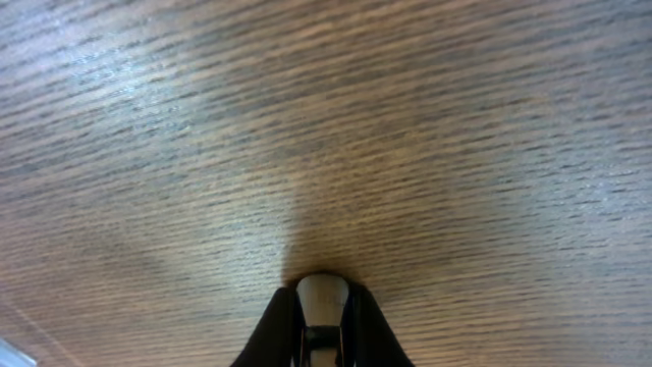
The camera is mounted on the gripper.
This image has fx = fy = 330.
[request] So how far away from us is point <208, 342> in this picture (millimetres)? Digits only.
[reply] 113
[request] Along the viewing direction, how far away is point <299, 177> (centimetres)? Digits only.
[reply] 8.0
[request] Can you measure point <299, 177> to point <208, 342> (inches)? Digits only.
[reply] 2.9
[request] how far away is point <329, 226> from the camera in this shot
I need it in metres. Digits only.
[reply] 0.086
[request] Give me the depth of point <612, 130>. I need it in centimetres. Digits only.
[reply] 6.9
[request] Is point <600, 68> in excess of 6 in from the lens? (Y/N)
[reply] N
